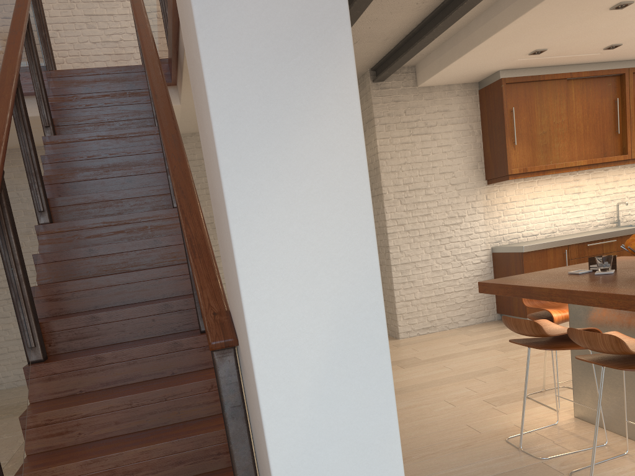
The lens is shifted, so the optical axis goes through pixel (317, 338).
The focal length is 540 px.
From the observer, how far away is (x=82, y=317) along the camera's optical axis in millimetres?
2990

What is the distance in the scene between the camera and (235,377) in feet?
6.72

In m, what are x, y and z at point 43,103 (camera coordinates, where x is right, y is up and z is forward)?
(-2.21, 1.90, 4.36)

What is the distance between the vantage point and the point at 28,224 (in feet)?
10.4

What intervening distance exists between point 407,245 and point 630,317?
3626mm

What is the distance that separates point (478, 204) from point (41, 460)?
5.56m

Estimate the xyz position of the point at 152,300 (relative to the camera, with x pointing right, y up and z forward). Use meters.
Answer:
(-1.01, 0.24, 3.31)

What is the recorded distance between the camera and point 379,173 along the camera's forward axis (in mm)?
6130

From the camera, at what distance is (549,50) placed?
5.35 meters

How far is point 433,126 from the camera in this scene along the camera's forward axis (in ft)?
20.3

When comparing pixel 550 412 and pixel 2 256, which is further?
pixel 550 412

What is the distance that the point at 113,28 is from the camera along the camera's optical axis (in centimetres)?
656

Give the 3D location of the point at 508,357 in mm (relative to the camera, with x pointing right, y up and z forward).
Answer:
(1775, -173, 5033)

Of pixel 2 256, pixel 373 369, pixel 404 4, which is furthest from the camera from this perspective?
pixel 404 4

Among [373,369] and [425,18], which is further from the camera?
[425,18]

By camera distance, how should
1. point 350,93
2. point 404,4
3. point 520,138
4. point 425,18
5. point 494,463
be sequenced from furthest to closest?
point 520,138, point 425,18, point 404,4, point 494,463, point 350,93

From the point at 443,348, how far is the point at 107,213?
353cm

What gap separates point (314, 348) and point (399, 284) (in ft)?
15.8

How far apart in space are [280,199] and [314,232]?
0.46 ft

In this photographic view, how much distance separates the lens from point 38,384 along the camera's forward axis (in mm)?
2751

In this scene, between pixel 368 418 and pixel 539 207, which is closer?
pixel 368 418

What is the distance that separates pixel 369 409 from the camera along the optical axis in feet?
5.81

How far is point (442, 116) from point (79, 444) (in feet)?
17.6
